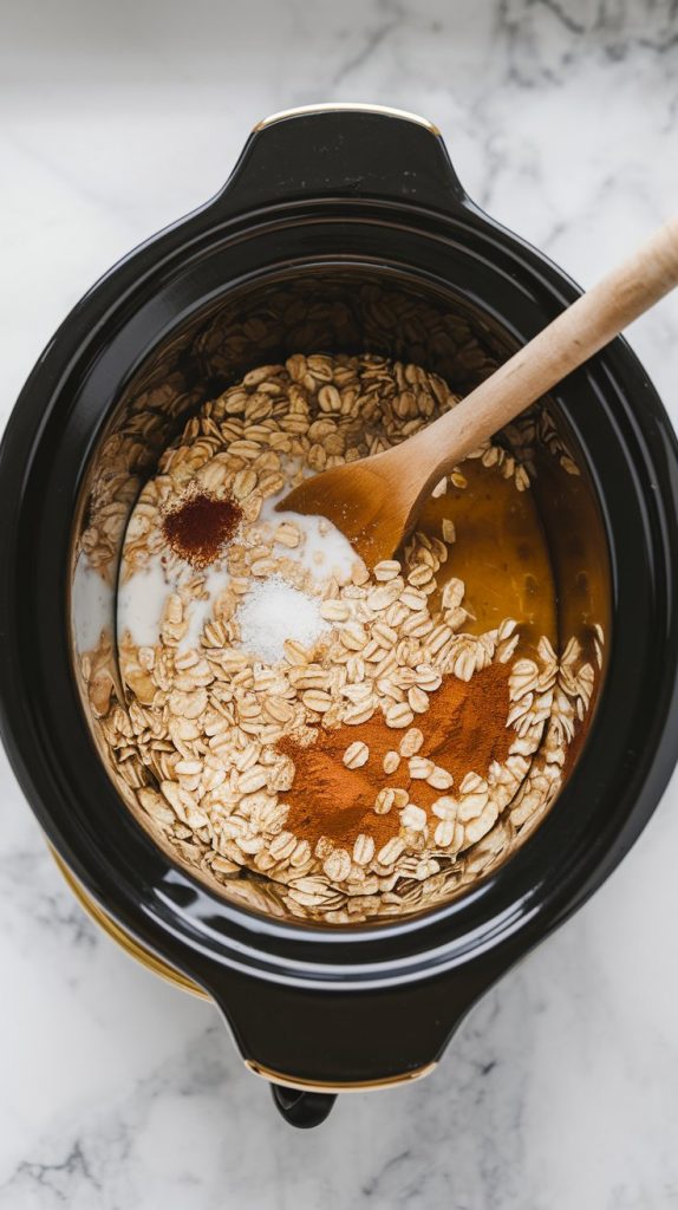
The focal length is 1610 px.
In the real scene, the crockpot handle at pixel (344, 1032) and the cinnamon pile at pixel (356, 789) are separated by 10.5 centimetres, point to point.
Straight-line distance, the salt pile at pixel (278, 618) to the point at (417, 826): 10.2 centimetres.
From the viewpoint of this photo, the salt pile at pixel (278, 618) is 66.8 centimetres away.
